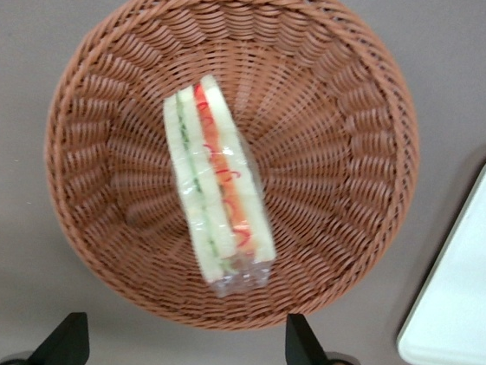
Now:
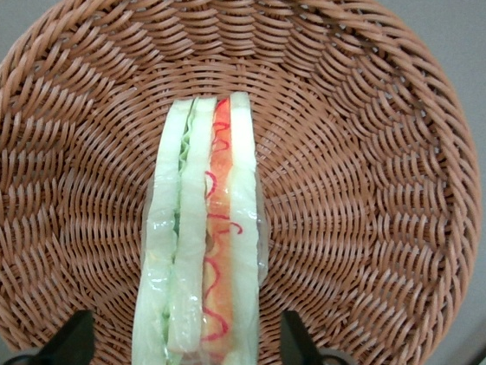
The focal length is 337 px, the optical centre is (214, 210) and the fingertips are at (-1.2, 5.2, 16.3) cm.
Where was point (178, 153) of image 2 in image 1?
[181, 139]
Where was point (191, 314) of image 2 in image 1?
[225, 235]
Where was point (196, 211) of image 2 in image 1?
[206, 173]
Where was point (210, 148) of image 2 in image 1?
[201, 126]
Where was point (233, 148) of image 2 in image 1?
[215, 121]
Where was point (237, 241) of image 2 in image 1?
[238, 182]
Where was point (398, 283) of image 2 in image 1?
[374, 163]
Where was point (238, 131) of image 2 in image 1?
[215, 106]
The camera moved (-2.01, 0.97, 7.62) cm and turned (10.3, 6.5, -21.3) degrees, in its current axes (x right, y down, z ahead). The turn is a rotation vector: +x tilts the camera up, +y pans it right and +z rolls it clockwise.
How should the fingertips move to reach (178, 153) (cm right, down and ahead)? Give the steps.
Same point in image 1: (181, 139)
Lens distortion: small
Corrected for the turn = (181, 139) rotated by (-10.3, -6.5, 21.3) degrees = (161, 185)
Disparity in y = 185 - 153 = 32 px
Pixels from centre = 185 - 210 = -25 px
Depth = (focal length * move down - pixels from centre * move ahead) / disparity = (337 * 0.97 - (-25) * 7.62) / 32 = (326.89 - (-190.5)) / 32 = 517.39 / 32 = 16.2 cm
Right of the camera = (x - centre x) * depth / focal length = (178 - 214) * 16.2 / 337 = -1.7 cm
Down from the camera = (y - centre y) * depth / focal length = (153 - 210) * 16.2 / 337 = -2.7 cm
Offset = (right, down, depth) - fingertips = (-1.7, -2.7, 16.2) - (-1.2, 5.2, 16.3) = (-0.5, -7.9, -0.1) cm
Between the fingers? no
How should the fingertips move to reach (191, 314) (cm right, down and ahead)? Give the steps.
Same point in image 1: (225, 235)
Lens distortion: small
Corrected for the turn = (225, 235) rotated by (-10.3, -6.5, 21.3) degrees = (166, 292)
Disparity in x = 166 - 191 = -25 px
Pixels from centre = 166 - 214 = -48 px
Depth = (focal length * move right - pixels from centre * move ahead) / disparity = (337 * (-2.01) - (-48) * 7.62) / (-25) = (-677.37 - (-365.76)) / (-25) = -311.61 / (-25) = 12.5 cm
Right of the camera = (x - centre x) * depth / focal length = (191 - 214) * 12.5 / 337 = -0.9 cm
Down from the camera = (y - centre y) * depth / focal length = (314 - 210) * 12.5 / 337 = 3.9 cm
Offset = (right, down, depth) - fingertips = (-0.9, 3.9, 12.5) - (-1.2, 5.2, 16.3) = (0.3, -1.3, -3.8) cm
Between the fingers? no
